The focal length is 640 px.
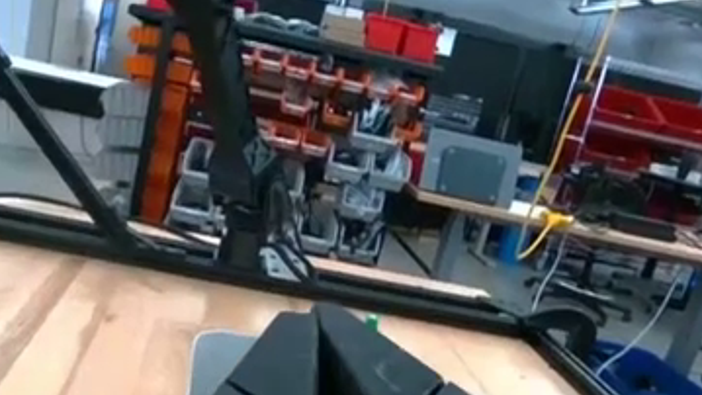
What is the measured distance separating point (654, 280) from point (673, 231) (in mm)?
1432

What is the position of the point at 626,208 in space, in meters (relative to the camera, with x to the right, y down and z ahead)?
(1.204, 0.052, 3.023)

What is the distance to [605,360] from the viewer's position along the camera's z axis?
2.846m

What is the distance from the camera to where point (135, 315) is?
58.4cm

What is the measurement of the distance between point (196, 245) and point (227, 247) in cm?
6.7

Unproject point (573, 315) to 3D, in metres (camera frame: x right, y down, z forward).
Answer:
(0.270, 0.147, 0.825)

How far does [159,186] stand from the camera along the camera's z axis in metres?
2.585

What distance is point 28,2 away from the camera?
4.152 m

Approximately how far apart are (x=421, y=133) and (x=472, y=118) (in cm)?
182.6

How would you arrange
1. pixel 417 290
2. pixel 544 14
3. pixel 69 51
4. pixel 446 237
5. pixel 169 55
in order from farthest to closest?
1. pixel 544 14
2. pixel 69 51
3. pixel 446 237
4. pixel 169 55
5. pixel 417 290

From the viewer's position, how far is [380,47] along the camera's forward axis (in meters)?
2.353

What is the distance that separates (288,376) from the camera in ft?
0.247

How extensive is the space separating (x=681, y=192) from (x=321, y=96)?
6.914 feet

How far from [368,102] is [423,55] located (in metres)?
0.261

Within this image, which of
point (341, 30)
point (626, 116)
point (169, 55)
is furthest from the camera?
point (626, 116)

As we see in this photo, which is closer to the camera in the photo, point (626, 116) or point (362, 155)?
point (362, 155)

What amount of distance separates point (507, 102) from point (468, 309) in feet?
12.695

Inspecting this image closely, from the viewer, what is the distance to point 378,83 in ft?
7.709

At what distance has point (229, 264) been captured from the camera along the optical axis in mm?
747

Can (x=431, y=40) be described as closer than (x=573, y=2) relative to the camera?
Yes

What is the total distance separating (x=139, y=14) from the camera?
2507mm

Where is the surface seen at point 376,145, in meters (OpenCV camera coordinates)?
(0.080, -0.186, 2.340)

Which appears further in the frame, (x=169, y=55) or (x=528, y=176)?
(x=528, y=176)
